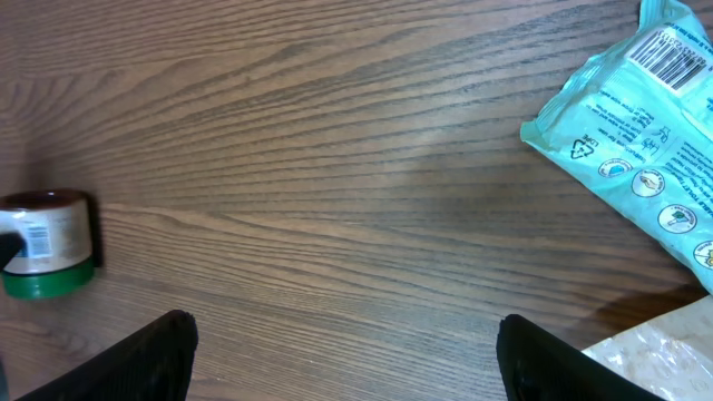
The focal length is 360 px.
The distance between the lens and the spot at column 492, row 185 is 0.205 m.
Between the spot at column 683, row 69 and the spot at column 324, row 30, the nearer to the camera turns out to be the spot at column 683, row 69.
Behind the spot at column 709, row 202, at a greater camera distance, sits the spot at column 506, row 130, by 0.046 m.
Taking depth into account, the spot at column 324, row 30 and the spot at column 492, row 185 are 0.139 m apart.
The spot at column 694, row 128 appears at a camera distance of 0.149 m.
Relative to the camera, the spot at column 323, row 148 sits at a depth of 0.242 m.
